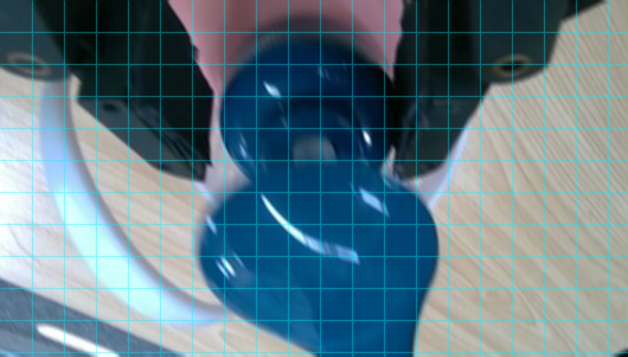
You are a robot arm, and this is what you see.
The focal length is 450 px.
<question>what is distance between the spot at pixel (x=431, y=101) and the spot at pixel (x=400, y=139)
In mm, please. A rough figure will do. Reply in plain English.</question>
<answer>Just about 16mm.</answer>
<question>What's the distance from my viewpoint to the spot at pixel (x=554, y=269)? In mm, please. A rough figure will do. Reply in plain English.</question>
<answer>Estimated at 317mm.</answer>
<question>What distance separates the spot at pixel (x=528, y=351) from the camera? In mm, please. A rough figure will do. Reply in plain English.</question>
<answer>That's 377mm.</answer>
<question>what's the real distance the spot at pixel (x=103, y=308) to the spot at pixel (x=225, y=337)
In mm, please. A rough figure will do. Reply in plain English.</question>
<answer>Around 88mm.</answer>
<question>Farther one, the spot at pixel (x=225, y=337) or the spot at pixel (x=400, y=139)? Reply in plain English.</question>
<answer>the spot at pixel (x=225, y=337)</answer>
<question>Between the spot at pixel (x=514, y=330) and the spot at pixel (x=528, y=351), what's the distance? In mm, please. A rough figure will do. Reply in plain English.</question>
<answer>Just about 38mm.</answer>
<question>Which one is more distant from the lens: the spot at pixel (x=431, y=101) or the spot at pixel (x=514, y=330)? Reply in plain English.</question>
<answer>The spot at pixel (x=514, y=330) is more distant.</answer>
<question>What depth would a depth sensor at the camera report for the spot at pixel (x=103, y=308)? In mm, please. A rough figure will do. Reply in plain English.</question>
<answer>About 319mm.</answer>
